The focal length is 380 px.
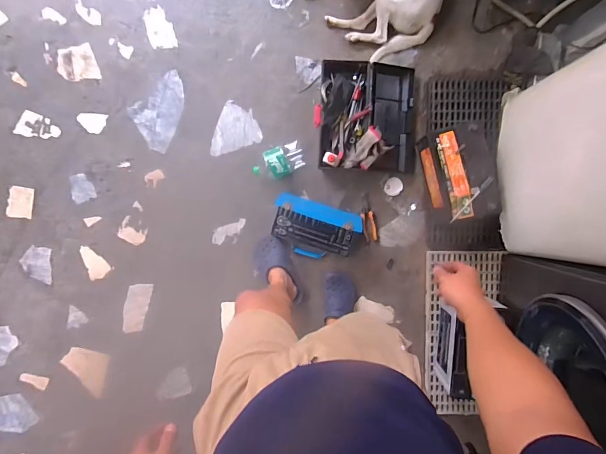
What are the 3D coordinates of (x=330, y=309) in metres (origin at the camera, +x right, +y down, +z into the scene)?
(0.098, 0.290, 1.326)

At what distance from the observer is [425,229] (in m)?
1.364

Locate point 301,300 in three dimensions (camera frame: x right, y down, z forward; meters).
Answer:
(-0.002, 0.265, 1.355)

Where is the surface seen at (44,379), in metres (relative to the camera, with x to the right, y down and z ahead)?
(-0.994, 0.588, 1.488)

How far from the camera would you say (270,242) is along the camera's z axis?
1.386 m

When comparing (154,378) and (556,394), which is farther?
(154,378)

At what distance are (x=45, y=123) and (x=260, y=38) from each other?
0.867 metres

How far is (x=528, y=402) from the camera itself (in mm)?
403

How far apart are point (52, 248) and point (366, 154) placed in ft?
4.015

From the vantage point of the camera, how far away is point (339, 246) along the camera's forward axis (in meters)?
1.360

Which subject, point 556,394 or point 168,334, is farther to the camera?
point 168,334

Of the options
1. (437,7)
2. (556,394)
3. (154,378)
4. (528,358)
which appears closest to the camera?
(556,394)

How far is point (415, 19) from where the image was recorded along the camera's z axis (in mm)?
1293

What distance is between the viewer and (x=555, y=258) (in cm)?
108.0

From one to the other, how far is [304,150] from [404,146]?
1.201 feet

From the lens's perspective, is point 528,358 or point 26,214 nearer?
point 528,358

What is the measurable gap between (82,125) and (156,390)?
40.28 inches

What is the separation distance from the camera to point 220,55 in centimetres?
140.7

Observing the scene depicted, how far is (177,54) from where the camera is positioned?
1.412 metres

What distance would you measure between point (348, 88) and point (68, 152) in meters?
1.067

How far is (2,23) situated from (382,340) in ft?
5.694

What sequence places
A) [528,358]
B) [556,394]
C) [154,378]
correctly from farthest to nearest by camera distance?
1. [154,378]
2. [528,358]
3. [556,394]

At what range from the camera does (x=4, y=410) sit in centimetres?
149.9
